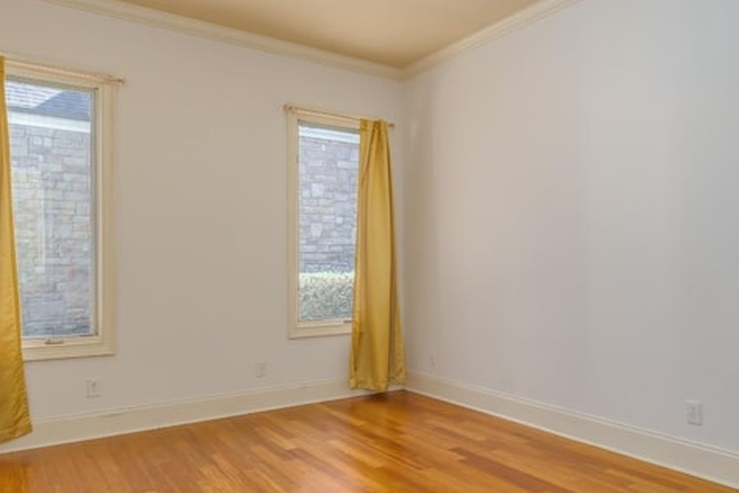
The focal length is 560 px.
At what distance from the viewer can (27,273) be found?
148 inches

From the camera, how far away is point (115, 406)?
394 centimetres

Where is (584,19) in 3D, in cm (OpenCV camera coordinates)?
(142, -149, 370)

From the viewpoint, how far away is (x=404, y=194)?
5361 mm

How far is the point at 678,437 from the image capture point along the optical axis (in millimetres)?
3026

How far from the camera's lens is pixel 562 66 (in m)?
3.85

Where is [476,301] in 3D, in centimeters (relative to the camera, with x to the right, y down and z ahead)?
(87, 44, 450)

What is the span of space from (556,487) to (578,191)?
6.15 ft

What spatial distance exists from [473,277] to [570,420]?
4.46 feet

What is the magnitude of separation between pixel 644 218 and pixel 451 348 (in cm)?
202

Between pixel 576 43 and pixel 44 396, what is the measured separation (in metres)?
4.18

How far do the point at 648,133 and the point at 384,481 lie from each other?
2498 mm

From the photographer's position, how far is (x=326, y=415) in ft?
14.2

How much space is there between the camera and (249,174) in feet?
15.0

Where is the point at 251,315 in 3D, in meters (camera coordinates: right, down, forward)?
(-0.93, 0.55, 4.51)

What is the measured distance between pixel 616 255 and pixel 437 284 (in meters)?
1.79

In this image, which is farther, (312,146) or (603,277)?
(312,146)

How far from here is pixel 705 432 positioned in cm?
291

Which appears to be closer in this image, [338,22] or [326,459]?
[326,459]

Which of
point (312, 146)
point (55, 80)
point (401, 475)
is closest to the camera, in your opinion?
point (401, 475)

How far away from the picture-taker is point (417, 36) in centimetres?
457

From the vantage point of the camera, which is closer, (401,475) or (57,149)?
(401,475)

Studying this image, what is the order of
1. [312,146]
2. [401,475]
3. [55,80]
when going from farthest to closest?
[312,146] → [55,80] → [401,475]
